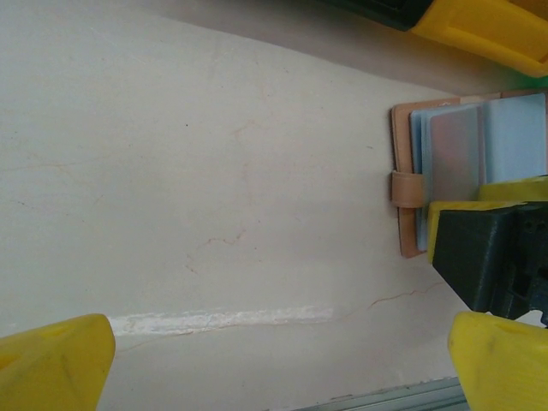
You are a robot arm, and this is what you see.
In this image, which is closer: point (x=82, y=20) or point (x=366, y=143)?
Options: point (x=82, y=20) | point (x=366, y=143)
point (x=82, y=20)
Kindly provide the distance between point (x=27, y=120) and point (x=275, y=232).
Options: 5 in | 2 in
5 in
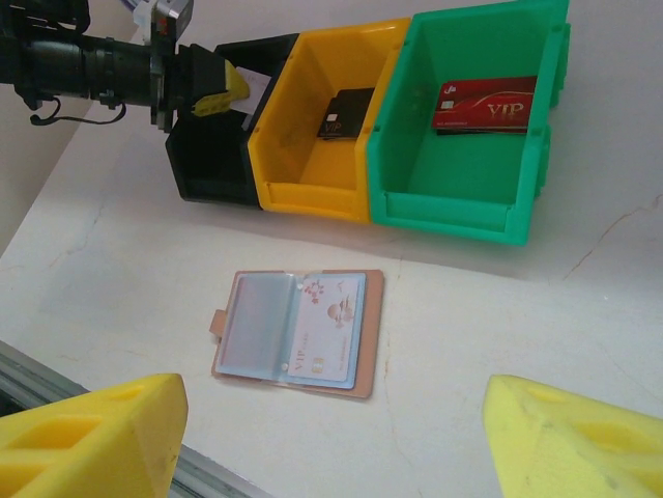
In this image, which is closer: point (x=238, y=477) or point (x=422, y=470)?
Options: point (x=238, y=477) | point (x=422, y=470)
point (x=422, y=470)
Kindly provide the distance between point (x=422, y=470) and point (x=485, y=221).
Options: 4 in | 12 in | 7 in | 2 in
7 in
